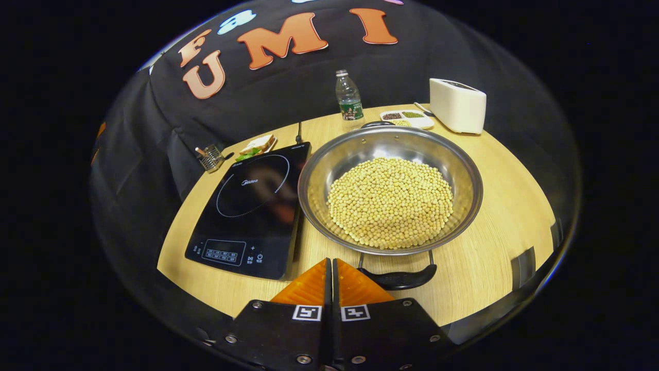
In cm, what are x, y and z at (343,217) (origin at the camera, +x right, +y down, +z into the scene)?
(1.9, 4.5, 22.9)

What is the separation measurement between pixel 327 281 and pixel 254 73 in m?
0.813

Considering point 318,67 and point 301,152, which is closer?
point 301,152

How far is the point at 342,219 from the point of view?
22.7 centimetres

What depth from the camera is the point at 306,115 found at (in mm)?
684

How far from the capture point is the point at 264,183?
296 mm

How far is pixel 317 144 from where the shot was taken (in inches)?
18.64

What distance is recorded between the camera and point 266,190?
0.276 m

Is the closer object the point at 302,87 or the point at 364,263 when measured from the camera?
the point at 364,263

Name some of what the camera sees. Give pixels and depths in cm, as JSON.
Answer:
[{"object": "bean-filled pot", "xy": [390, 190], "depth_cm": 24.0}, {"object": "induction cooktop", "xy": [249, 211], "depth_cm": 24.6}]

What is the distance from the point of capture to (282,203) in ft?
0.798

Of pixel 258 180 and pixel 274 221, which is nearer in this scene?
pixel 274 221

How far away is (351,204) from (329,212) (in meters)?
0.035

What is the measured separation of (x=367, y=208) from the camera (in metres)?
0.230

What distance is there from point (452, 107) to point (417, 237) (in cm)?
38.2

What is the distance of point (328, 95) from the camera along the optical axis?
608 millimetres

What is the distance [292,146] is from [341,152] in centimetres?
15.5

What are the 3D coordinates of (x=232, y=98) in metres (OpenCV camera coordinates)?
(-0.459, -0.487, 0.568)
